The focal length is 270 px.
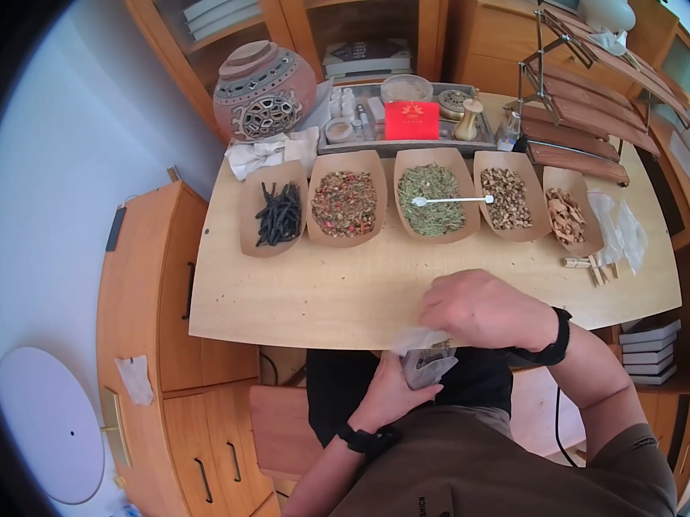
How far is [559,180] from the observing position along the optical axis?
0.35 meters

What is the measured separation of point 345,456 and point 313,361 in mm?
327

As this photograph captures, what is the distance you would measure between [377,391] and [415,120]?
442mm

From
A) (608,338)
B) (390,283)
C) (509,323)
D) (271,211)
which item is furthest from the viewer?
(608,338)

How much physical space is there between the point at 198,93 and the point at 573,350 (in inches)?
40.74

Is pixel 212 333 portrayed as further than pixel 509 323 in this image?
Yes

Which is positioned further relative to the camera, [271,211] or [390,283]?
[271,211]

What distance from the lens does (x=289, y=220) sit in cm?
42.5

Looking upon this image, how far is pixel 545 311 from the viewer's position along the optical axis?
21.6cm

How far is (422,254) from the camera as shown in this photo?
383mm

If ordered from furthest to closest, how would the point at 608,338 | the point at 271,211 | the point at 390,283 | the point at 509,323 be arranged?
the point at 608,338 → the point at 271,211 → the point at 390,283 → the point at 509,323

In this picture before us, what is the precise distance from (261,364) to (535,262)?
3.603 feet

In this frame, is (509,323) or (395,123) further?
(395,123)

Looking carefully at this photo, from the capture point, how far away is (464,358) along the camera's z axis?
433 mm

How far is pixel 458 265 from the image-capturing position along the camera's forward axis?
37.0 cm

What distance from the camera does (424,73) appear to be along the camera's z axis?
1.993 feet

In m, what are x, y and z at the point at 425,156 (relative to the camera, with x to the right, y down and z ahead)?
(0.132, -0.175, 0.411)

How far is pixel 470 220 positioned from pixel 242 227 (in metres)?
0.36

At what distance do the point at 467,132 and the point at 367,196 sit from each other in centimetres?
21.6

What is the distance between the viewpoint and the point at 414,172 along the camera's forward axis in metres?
0.40

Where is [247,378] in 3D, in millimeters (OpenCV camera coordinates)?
(-403, 469, 939)

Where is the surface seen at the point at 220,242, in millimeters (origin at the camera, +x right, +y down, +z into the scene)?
(-229, -29, 450)

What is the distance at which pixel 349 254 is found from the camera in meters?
0.40
